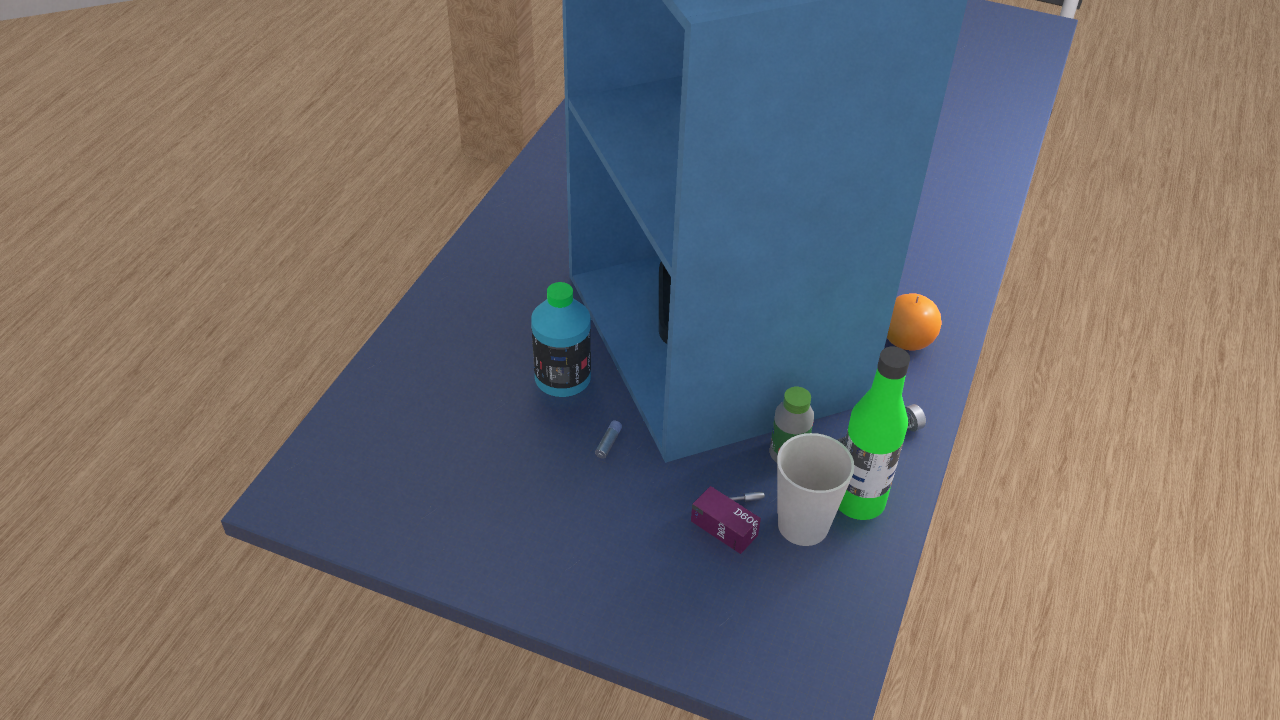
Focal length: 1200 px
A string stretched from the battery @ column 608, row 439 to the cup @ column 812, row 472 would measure 0.24 m.
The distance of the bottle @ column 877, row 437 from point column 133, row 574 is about 1.58 m.
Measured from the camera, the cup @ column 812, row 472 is 1.32 m away.
